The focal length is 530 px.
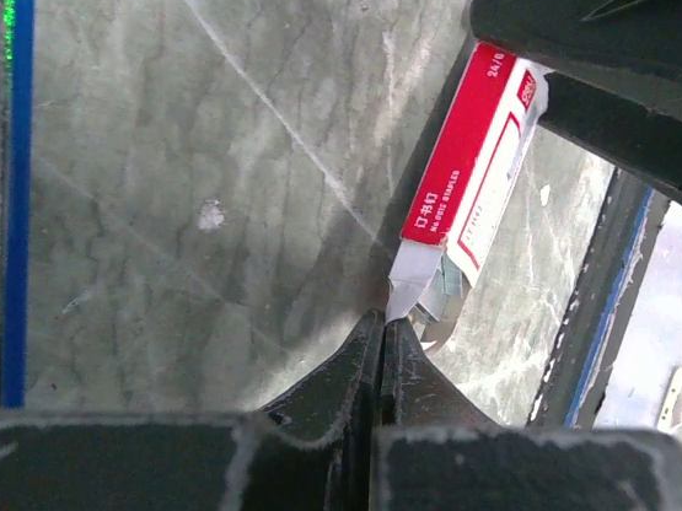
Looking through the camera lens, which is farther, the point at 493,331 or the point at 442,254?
the point at 493,331

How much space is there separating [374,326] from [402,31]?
80mm

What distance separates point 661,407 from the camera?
0.561 metres

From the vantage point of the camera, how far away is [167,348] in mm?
120

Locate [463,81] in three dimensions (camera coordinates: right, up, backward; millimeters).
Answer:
(37, 52, -154)

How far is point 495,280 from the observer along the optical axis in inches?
8.46

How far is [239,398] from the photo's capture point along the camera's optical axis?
13.7cm

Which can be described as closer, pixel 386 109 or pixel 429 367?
pixel 429 367

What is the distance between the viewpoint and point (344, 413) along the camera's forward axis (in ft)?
0.260

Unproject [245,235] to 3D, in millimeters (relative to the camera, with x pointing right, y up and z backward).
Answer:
(-21, 5, -126)

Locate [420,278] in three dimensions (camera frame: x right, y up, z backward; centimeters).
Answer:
(2.2, -0.6, -14.2)

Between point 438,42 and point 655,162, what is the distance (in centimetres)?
7.5

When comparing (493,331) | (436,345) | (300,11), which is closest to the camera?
(300,11)

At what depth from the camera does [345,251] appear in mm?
150

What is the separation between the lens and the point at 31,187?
95 millimetres

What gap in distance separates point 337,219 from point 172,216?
46 millimetres

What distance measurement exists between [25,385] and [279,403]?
5.0cm

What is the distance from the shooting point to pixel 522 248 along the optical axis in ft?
0.736

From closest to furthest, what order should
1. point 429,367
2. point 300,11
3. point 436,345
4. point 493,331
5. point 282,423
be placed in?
point 282,423 → point 429,367 → point 300,11 → point 436,345 → point 493,331

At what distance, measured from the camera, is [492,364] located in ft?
0.763

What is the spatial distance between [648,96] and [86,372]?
0.436 ft

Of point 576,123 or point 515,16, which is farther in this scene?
point 576,123

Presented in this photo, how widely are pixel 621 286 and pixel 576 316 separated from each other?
0.058 m
